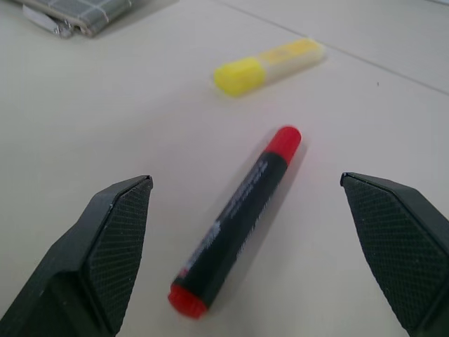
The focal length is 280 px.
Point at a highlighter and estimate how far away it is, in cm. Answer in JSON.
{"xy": [270, 65], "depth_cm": 22.4}
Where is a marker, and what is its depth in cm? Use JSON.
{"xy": [238, 221], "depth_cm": 12.8}
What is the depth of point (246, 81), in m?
0.21
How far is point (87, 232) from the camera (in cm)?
6.3
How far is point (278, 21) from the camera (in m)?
0.32
